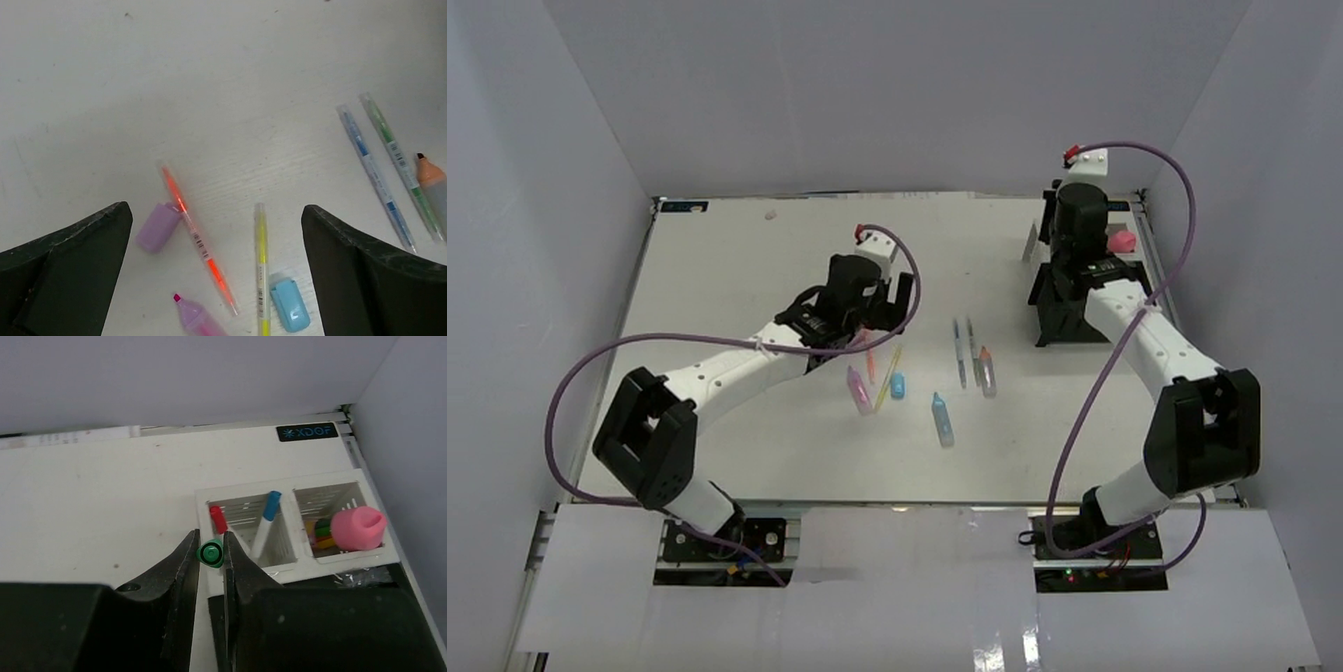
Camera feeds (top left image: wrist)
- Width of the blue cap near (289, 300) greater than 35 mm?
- No
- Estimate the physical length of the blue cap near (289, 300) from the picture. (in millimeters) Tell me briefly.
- 44 mm end to end.
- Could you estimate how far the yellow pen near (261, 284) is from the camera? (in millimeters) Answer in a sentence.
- I'd estimate 279 mm.
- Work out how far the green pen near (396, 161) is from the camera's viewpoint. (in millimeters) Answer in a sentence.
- The depth is 298 mm.
